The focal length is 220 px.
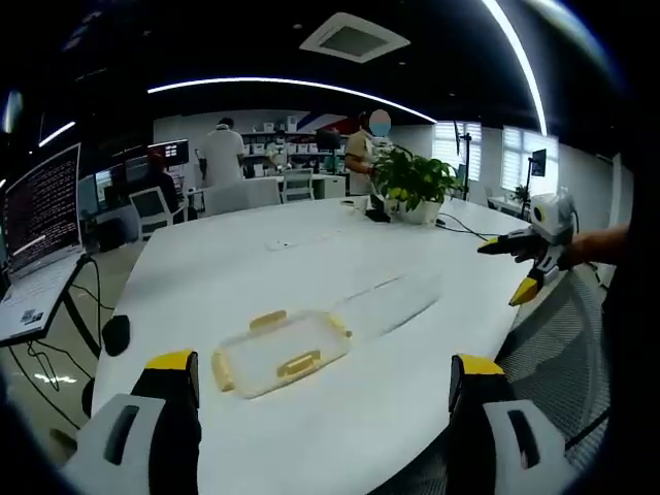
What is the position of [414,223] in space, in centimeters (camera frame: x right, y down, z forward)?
(37.4, -13.2, 87.3)

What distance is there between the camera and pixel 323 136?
408.9 centimetres

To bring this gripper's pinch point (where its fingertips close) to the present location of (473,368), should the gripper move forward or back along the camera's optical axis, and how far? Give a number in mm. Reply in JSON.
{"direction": "back", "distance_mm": 50}

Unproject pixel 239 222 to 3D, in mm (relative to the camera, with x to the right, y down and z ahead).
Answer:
(-375, -139, 891)

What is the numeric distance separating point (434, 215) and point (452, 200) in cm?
106.7

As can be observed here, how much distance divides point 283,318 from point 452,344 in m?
0.273

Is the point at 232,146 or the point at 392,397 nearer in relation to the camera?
the point at 392,397

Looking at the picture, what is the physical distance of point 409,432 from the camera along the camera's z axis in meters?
0.166

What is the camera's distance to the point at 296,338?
30.7cm

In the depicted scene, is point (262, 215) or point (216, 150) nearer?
point (262, 215)

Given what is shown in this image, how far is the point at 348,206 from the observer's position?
1.163 metres

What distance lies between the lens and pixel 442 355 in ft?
0.872

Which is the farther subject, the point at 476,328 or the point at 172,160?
the point at 172,160

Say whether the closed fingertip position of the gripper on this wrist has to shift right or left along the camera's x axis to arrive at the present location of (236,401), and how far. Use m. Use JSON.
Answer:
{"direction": "left", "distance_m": 0.105}

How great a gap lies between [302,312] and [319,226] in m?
0.505

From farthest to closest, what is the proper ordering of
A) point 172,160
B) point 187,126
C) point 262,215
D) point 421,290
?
point 187,126, point 172,160, point 262,215, point 421,290

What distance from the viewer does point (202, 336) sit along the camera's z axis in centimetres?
29.5

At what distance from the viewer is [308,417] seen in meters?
0.194

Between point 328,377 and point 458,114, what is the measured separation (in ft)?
20.688

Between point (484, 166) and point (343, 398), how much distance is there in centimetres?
569.7

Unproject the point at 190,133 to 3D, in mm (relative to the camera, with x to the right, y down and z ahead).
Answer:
(-3599, -3198, 4301)

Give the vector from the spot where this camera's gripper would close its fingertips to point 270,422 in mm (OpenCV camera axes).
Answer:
(-59, 135, 59)

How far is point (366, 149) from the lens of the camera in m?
1.640

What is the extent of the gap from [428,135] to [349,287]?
256.93 inches

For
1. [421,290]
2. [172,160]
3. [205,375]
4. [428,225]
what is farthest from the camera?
[172,160]

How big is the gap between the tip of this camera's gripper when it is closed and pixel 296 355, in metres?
0.182

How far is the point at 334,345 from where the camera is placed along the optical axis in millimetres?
295
